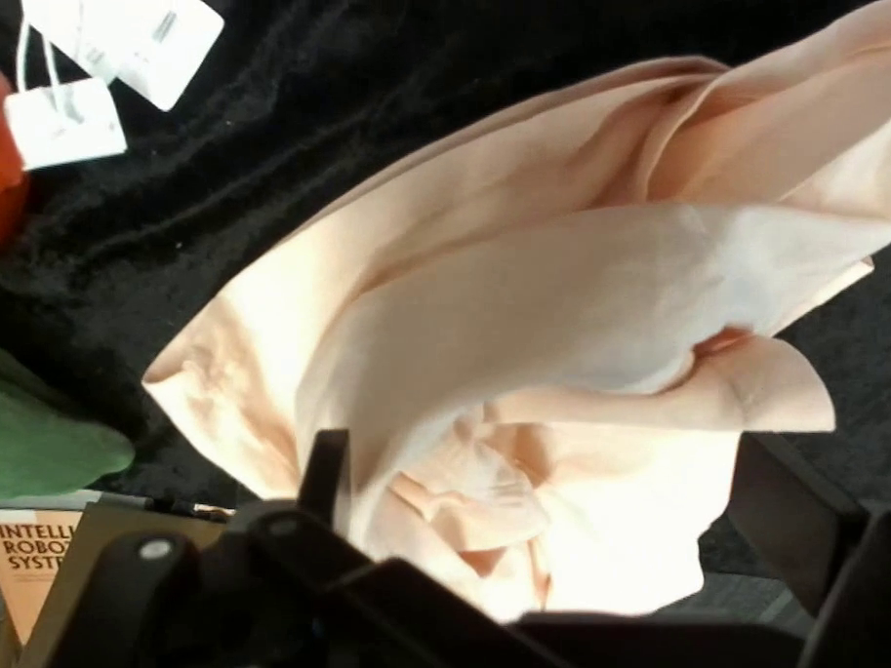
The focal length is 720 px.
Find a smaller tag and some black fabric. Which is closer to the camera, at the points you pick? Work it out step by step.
Smaller tag: pixel (65, 128), depth: about 19.4 cm
Black fabric: pixel (339, 81), depth: about 21.5 cm
Compare the depths: 19.4 < 21.5
Closer: smaller tag
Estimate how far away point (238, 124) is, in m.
0.22
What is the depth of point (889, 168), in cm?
18.6
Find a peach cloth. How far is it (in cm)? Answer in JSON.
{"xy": [481, 320], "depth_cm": 18.8}
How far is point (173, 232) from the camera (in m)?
0.24
